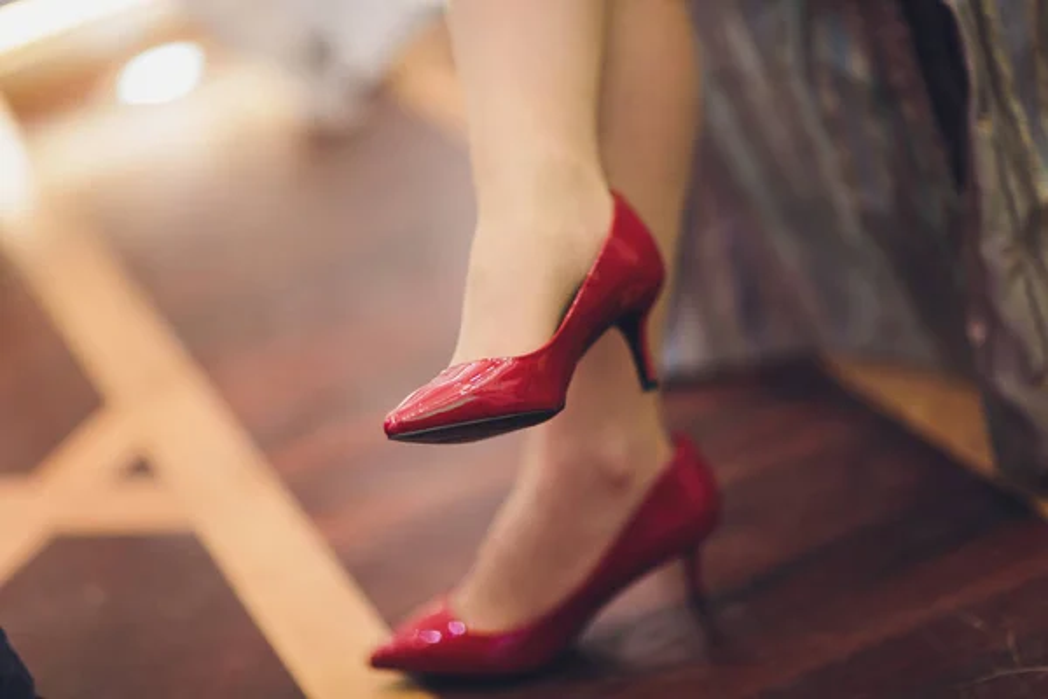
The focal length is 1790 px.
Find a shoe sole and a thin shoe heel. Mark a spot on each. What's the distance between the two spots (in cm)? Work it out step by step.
Shoe sole: at (475, 429), depth ≈ 99.3 cm
Thin shoe heel: at (640, 346), depth ≈ 111.2 cm
Gap across the image ≈ 10.9 cm
Depth gap = 111.2 - 99.3 = 11.9 cm
Distance = sqrt(gap across the image^2 + depth gap^2) = sqrt(10.9^2 + 11.9^2) = 16.1 cm
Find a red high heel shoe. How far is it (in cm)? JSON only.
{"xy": [559, 628], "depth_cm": 118.2}
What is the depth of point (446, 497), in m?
1.417
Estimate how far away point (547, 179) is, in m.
1.059
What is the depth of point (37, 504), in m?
1.464
